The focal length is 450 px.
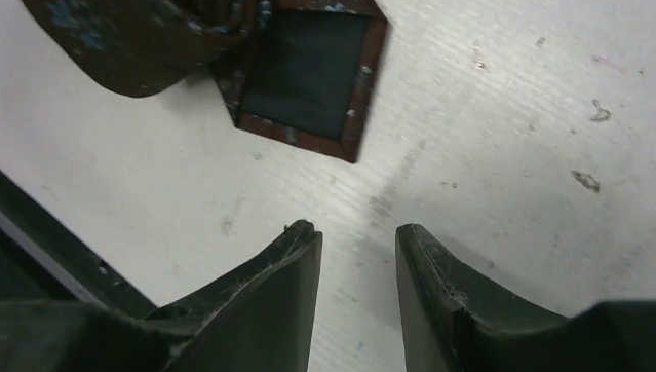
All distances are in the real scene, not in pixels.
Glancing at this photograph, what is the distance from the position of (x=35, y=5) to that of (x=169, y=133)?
7.3cm

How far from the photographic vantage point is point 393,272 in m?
0.179

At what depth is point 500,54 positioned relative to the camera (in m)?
0.157

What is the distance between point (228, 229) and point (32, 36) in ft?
0.518

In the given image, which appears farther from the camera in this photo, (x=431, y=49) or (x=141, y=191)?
(x=141, y=191)

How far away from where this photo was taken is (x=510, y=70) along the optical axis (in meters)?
0.156

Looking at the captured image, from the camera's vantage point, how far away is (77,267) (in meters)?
0.249

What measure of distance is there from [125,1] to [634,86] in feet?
0.554

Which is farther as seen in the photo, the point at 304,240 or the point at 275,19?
the point at 275,19

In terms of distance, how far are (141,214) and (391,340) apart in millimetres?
137

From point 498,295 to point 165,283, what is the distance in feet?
0.602

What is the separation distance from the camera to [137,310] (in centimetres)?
23.5

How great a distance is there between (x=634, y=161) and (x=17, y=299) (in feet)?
1.037

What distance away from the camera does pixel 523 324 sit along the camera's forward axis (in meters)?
0.067

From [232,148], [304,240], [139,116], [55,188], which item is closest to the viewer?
[304,240]

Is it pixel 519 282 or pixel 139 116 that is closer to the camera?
pixel 519 282

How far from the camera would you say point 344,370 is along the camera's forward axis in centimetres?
19.1

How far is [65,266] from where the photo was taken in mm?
253

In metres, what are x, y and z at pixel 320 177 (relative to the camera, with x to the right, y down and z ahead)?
(-0.003, -0.004, 0.189)

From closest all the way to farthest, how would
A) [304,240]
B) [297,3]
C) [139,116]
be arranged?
[304,240] < [297,3] < [139,116]

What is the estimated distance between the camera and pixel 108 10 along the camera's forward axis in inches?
5.90

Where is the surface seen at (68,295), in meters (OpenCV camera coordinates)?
(-0.140, 0.059, 0.254)

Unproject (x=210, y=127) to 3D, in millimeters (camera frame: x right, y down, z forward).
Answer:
(-53, -27, 209)
